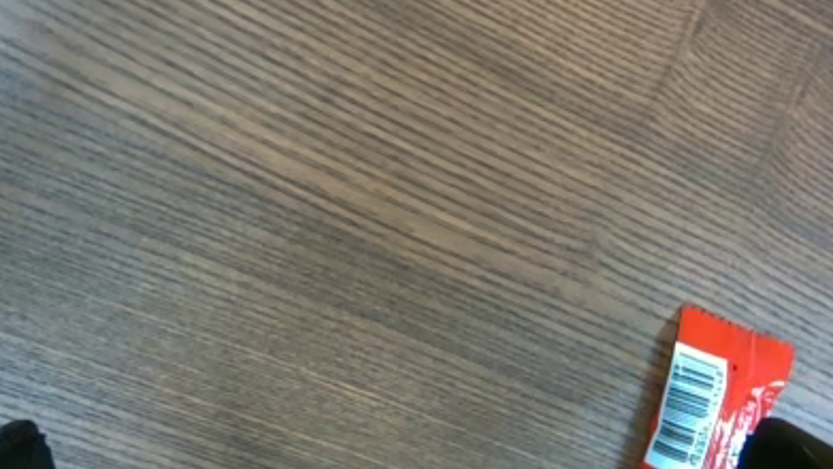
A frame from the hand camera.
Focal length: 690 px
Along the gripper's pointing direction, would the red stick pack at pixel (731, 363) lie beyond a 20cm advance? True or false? false
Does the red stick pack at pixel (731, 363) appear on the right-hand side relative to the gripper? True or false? true
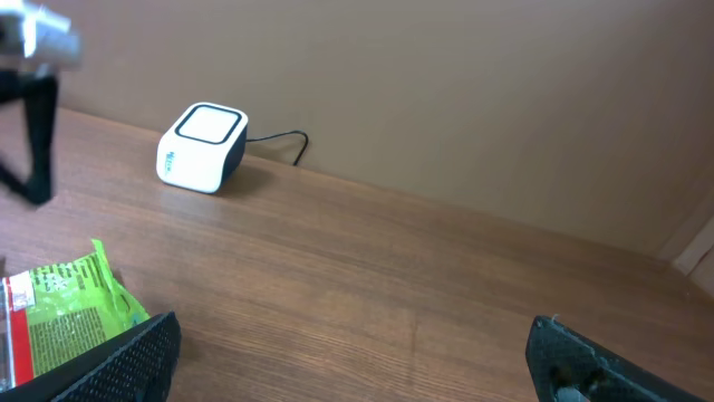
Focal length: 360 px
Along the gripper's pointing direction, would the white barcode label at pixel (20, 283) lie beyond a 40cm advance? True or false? false
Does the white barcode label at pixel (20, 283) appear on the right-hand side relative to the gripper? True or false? false
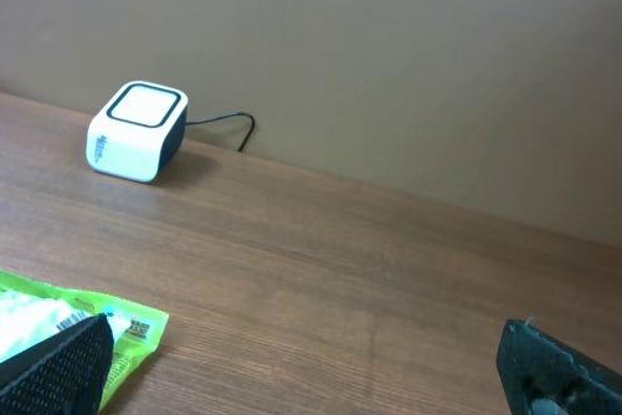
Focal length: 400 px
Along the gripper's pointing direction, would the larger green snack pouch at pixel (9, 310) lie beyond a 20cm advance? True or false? false
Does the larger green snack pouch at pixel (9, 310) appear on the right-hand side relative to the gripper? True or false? false
